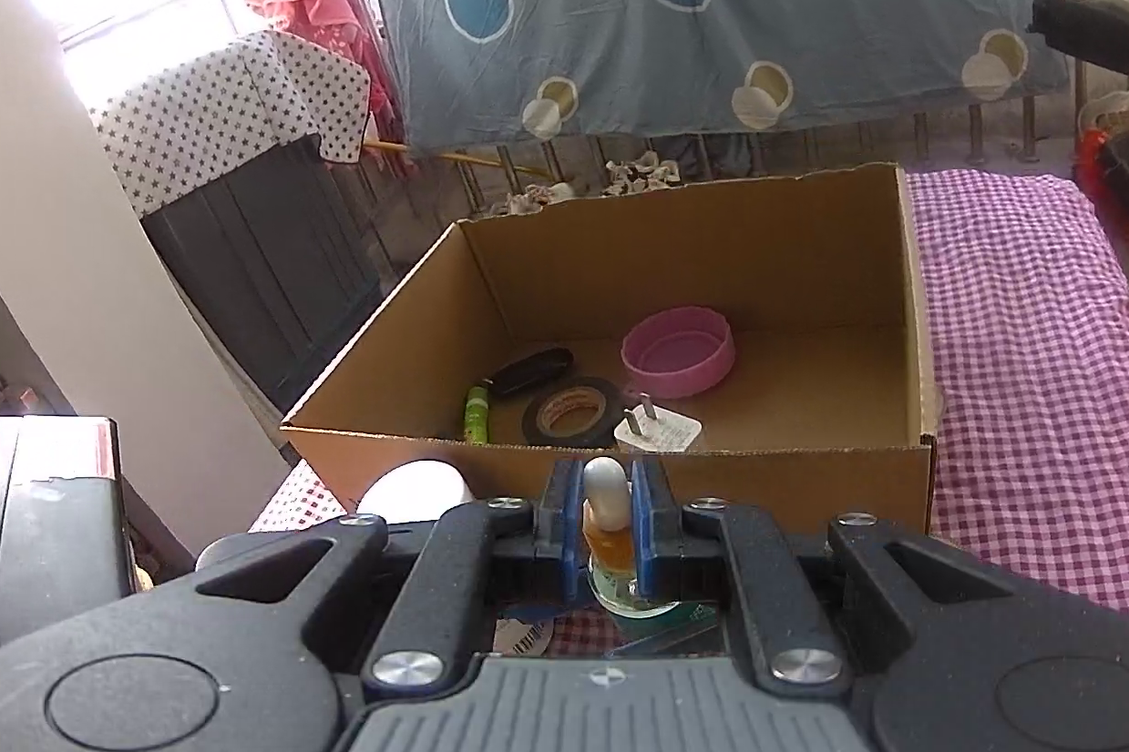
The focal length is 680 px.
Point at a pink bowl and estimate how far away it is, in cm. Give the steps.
Pixel: (692, 340)
Opposite edges: (627, 369), (732, 334)
Apparent size = √((732 − 627)² + (369 − 334)²) = 111 px
Actual size ≈ 6.9 cm
Depth = focal length × actual size ÷ apparent size = 680 × 6.9 ÷ 111 = 42.3 cm
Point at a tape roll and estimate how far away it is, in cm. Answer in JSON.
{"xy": [595, 397], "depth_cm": 41.4}
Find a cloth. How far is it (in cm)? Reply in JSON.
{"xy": [1061, 462], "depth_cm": 27.7}
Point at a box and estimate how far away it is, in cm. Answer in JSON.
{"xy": [823, 418], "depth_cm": 35.8}
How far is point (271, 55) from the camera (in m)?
1.147
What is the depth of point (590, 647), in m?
0.281
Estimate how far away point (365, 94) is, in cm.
139.7
